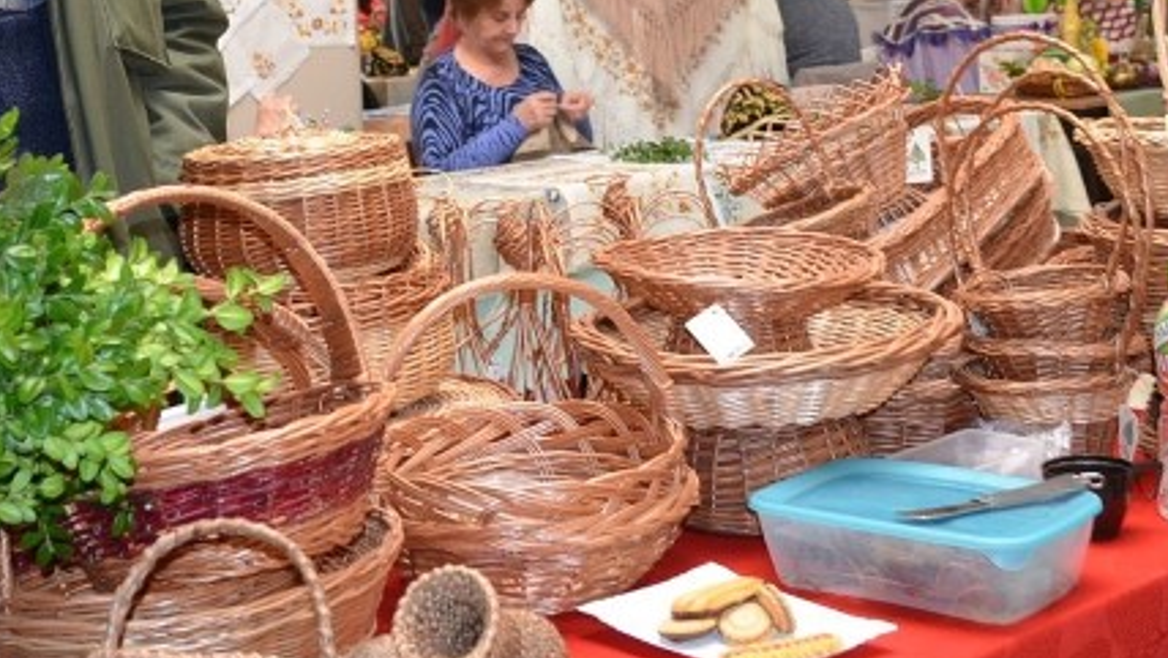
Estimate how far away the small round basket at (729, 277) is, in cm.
198.9
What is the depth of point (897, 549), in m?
1.661
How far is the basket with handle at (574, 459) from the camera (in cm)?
167.6
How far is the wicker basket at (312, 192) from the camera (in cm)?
248.7
